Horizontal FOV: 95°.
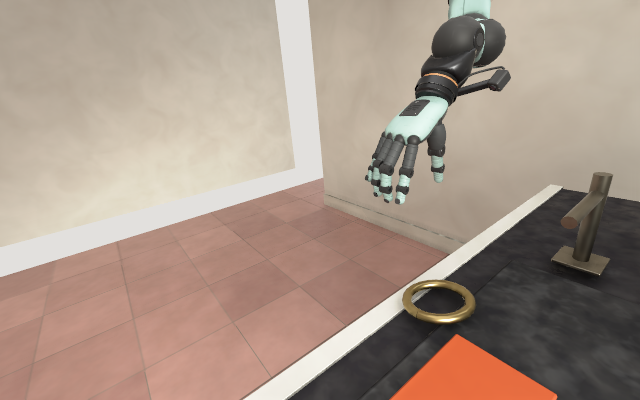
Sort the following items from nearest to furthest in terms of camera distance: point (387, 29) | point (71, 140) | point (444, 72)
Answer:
point (444, 72) < point (387, 29) < point (71, 140)

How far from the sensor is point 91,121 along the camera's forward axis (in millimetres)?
3076

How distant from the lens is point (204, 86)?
3656 mm

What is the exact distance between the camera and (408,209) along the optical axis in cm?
229.8

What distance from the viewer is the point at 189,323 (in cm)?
167.2

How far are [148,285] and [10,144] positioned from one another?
2166mm

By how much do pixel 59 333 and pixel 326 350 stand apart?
6.582 ft

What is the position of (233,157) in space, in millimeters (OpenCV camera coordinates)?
(-1211, -595, 4096)

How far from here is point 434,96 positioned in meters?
0.45

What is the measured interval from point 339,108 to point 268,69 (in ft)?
6.65

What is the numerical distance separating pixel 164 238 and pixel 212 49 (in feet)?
7.83

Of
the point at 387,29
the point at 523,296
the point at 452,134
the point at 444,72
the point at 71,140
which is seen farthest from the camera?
the point at 71,140

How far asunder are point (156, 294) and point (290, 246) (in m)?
0.99

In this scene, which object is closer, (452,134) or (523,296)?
(523,296)

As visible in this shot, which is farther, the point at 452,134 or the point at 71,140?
the point at 71,140

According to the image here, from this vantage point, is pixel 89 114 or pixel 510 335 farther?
pixel 89 114

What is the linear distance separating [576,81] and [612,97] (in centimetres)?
15.1

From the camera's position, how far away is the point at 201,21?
347.0 centimetres

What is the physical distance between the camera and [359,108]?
240.6 centimetres

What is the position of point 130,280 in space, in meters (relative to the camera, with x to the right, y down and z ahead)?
(-1.383, 0.587, 2.135)

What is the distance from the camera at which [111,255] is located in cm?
252.1

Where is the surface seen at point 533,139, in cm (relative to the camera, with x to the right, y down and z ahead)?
(109.9, -31.2, 150.6)

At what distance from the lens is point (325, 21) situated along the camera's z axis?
2.43 metres
